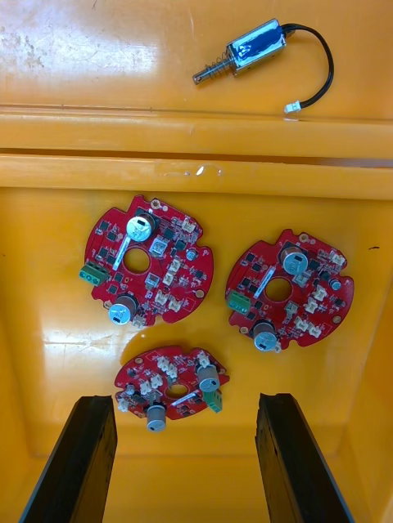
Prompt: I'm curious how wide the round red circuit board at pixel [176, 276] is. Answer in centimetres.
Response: 9.0 cm

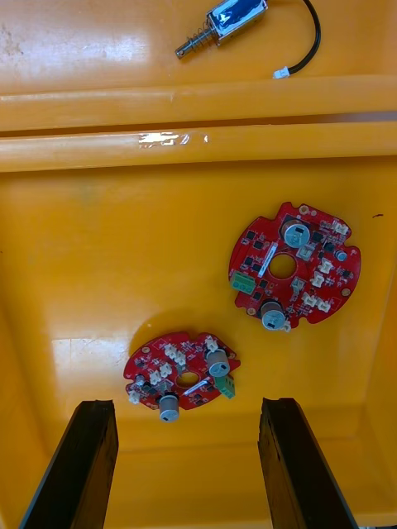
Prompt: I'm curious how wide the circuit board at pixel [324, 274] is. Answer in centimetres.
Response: 9.0 cm

